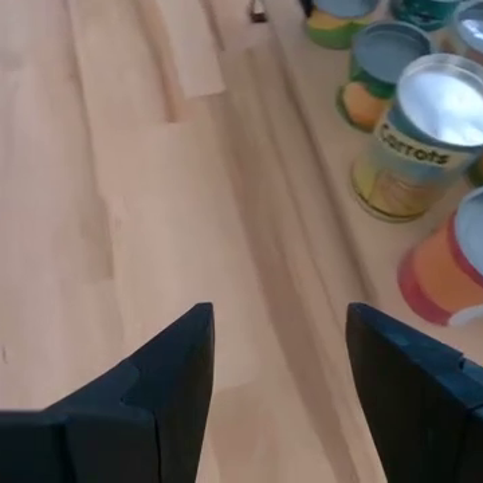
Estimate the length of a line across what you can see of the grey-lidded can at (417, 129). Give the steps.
Actual size ≈ 6.3 cm
Edge pixels: (391, 104), (462, 174)
Size in the image = √((462 - 391)² + (174 - 104)²) = 100 px
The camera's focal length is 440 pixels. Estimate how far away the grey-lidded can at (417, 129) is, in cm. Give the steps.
Depth = focal length · actual size / size in the image = 440 · 6.3 / 100 = 27.7 cm
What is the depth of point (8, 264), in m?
0.350
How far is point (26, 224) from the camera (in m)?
0.364
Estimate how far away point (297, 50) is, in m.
0.399
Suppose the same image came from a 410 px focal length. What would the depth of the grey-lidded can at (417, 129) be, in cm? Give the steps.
Depth = focal length · actual size / size in the image = 410 · 6.3 / 100 = 25.8 cm
